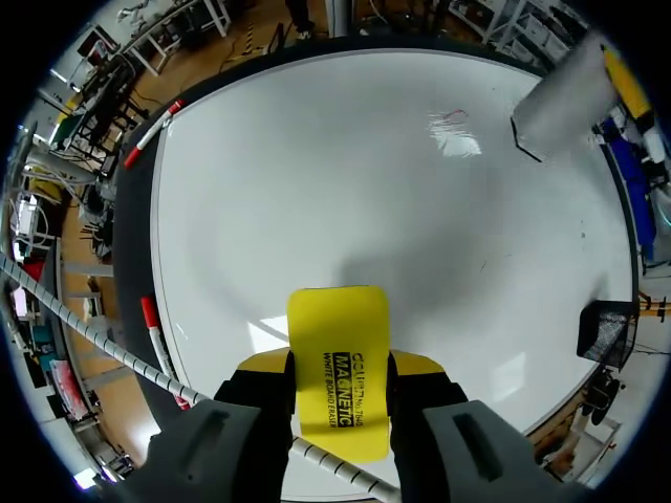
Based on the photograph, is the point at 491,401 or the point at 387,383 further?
the point at 491,401

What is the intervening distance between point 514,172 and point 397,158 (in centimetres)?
14.5

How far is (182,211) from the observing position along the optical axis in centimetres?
19.5

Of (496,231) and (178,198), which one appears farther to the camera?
(178,198)

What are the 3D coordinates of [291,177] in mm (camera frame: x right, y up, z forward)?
(-45, 73, 191)

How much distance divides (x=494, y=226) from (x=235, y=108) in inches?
12.72

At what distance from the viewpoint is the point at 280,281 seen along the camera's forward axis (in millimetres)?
182

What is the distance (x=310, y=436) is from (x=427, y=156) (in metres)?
0.236

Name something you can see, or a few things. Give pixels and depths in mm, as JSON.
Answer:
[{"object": "yellow eraser", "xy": [338, 330], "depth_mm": 92}]

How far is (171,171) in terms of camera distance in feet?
0.666

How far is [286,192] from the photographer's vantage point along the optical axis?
0.624 ft

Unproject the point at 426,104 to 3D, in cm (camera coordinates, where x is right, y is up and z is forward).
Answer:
(9.7, 17.3, 19.4)

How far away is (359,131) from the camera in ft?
0.634

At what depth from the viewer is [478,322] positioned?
6.69 inches

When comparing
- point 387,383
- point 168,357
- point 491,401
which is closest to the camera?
point 387,383

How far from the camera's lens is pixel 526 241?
17.4 centimetres

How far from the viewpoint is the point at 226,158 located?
198mm

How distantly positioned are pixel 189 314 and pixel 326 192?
0.185 meters
